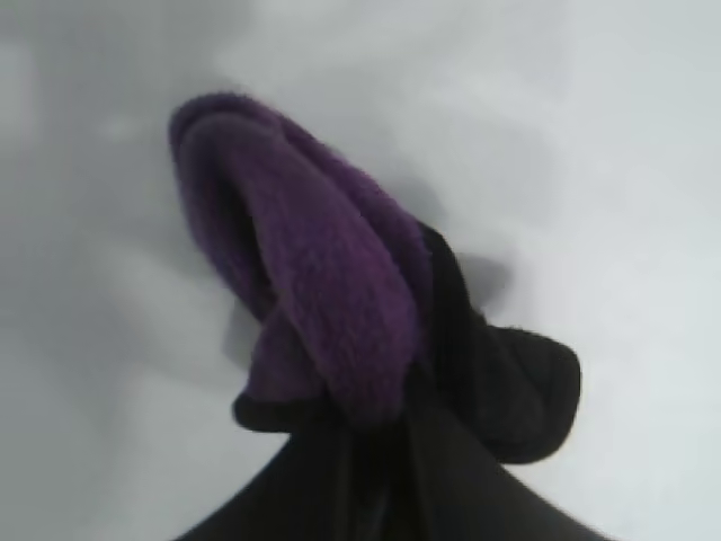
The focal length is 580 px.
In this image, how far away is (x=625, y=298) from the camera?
17.1 centimetres

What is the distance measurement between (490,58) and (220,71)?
0.077m

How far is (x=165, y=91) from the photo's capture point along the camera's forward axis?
0.565 feet

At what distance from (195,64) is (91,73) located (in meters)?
0.032

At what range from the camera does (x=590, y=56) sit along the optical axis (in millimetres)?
158

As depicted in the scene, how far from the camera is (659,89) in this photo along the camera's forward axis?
0.524ft

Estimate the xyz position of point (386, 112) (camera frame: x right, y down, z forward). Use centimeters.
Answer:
(0.7, -4.2, 16.6)

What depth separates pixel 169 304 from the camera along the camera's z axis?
0.601ft

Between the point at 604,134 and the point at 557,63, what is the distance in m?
0.024

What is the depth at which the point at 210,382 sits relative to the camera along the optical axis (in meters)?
0.186

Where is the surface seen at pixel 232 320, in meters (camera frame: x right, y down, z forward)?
(-0.041, 0.020, 0.182)

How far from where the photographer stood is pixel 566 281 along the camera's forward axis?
0.172 metres

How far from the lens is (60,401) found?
0.192 meters

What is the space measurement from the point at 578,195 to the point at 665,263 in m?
0.032

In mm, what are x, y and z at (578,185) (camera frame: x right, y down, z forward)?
(61, -21, 164)

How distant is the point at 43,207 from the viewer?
0.599 feet

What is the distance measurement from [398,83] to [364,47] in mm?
14
